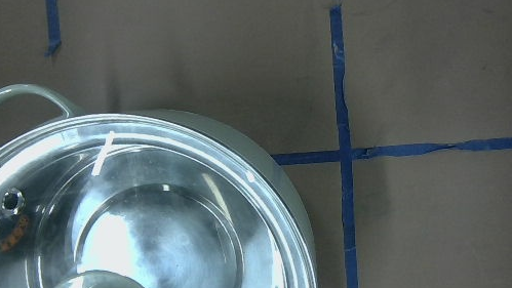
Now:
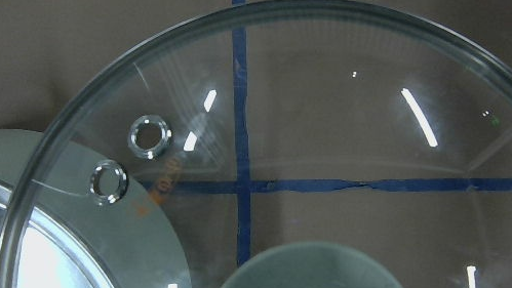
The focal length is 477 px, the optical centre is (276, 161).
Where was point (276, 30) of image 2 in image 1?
[369, 15]
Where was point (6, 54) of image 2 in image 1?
[137, 52]
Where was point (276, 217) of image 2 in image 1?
[375, 180]
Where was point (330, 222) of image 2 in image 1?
[424, 182]
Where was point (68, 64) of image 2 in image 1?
[190, 56]
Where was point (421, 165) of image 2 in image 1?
[502, 125]
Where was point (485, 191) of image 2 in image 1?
out of view
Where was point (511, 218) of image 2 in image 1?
out of view
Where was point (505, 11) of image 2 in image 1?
out of view
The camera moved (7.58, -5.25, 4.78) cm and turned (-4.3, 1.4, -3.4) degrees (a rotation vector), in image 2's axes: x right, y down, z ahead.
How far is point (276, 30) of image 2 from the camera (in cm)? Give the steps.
In image 1: (369, 15)
Lens distortion: small
Without the rotation = (369, 15) rotated by (4.3, -1.4, 3.4) degrees = (369, -19)
Shift in x = 369 − 276 = 93 px
Pixels from centre = 369 − 276 = 93 px
Depth = (focal length × move right − pixels from centre × move ahead) / shift = (477 × 7.58 − 93 × 4.78) / 93 = (3615.66 − 444.54) / 93 = 3171.12 / 93 = 34.1 cm
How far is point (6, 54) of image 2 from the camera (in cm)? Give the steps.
In image 1: (137, 52)
Lens distortion: small
Without the rotation = (137, 52) rotated by (4.3, -1.4, 3.4) degrees = (129, 4)
Shift in x = 129 − 6 = 123 px
Pixels from centre = 129 − 276 = -147 px
Depth = (focal length × move right − pixels from centre × move ahead) / shift = (477 × 7.58 − (-147) × 4.78) / 123 = (3615.66 − (-702.66)) / 123 = 4318.32 / 123 = 35.1 cm
